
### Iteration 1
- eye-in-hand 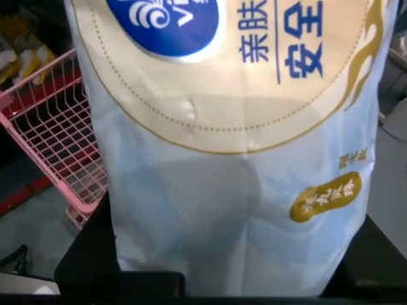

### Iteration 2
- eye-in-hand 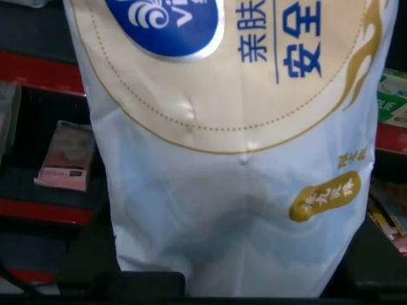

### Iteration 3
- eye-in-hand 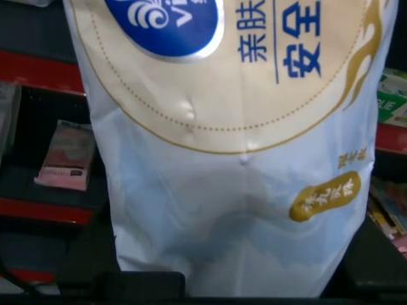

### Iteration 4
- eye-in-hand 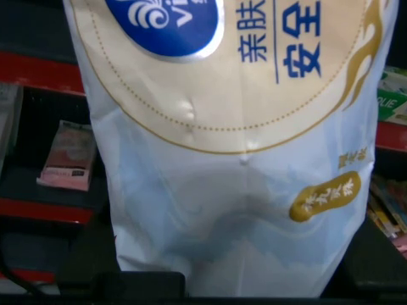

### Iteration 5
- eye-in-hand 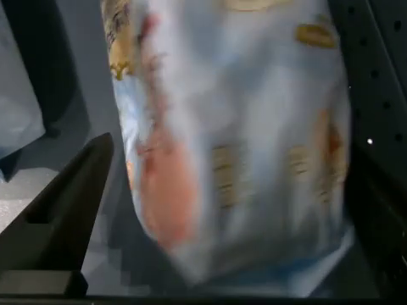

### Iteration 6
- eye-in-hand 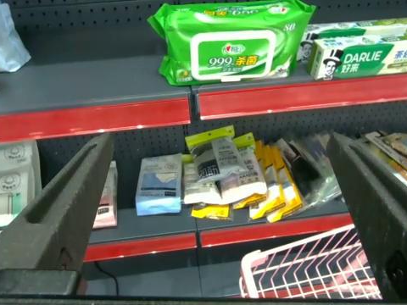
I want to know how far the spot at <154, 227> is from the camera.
0.713 meters.
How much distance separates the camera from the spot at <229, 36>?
0.356 meters.
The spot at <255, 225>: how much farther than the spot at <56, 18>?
0.128 meters.
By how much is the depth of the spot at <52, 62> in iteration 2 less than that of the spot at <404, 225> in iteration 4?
0.483 meters.
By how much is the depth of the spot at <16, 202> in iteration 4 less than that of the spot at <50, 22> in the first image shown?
0.198 meters.
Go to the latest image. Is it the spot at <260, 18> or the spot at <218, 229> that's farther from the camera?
The spot at <218, 229>.
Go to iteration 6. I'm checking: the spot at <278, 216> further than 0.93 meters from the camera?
No.
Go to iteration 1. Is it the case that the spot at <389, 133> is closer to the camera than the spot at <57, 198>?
No.
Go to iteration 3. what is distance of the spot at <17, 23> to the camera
0.382 meters.
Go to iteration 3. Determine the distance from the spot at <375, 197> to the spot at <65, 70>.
0.926 meters.
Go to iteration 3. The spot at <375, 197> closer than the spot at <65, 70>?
No.
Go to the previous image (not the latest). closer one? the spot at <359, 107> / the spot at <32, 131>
The spot at <32, 131>.
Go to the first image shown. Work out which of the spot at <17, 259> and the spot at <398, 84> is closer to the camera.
The spot at <17, 259>.
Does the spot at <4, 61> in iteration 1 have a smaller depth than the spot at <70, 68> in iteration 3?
No.
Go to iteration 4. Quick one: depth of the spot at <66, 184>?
0.668 meters.
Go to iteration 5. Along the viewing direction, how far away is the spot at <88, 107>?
0.162 meters.
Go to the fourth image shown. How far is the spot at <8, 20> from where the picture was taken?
0.384 meters.
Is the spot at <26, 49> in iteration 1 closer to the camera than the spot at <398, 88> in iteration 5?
No.
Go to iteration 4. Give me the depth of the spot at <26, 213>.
0.656 meters.
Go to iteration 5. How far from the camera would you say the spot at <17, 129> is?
0.132 meters.
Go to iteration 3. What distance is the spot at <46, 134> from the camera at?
0.761 meters.
